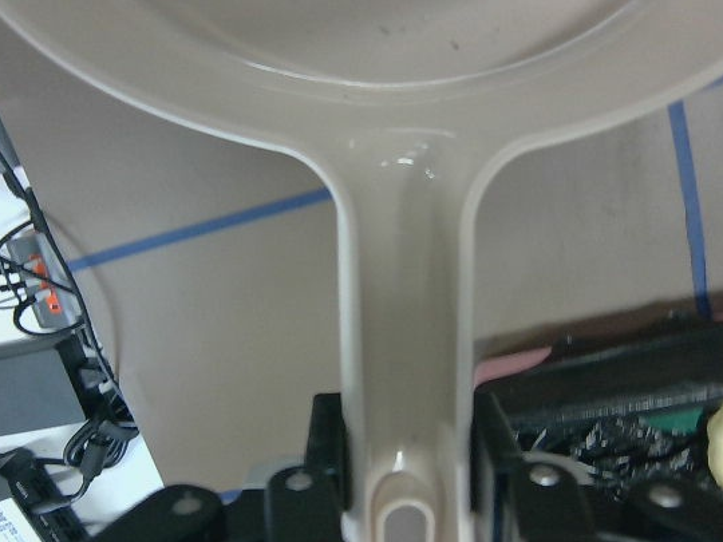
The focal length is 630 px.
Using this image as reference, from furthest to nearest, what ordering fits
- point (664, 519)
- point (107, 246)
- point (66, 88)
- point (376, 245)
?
point (107, 246)
point (66, 88)
point (376, 245)
point (664, 519)

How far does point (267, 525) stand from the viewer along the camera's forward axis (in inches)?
3.80

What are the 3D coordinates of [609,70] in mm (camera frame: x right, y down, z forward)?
(64, -52, 163)

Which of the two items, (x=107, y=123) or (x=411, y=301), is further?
(x=107, y=123)

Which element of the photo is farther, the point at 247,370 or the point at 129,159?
the point at 247,370

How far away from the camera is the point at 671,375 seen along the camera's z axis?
420 millimetres

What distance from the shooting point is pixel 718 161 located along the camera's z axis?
432 millimetres

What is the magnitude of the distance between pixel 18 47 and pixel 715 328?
21.49 inches

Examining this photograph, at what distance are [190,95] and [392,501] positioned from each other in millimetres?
109

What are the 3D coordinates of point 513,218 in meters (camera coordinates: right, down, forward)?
(0.112, -0.038, 0.461)

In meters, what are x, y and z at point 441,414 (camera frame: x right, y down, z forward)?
(0.019, 0.034, 0.147)

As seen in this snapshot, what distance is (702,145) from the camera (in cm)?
43.0

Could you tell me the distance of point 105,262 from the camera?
1.677ft

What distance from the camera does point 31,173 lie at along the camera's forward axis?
49.6 centimetres

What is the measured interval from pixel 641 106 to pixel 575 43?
0.055 meters

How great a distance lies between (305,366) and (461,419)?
15.20 inches

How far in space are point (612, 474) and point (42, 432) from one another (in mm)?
532

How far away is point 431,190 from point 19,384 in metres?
0.585

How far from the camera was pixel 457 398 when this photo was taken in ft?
0.467

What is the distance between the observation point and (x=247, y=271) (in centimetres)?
50.0

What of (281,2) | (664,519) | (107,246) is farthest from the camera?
(107,246)

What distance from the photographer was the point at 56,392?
0.599 metres
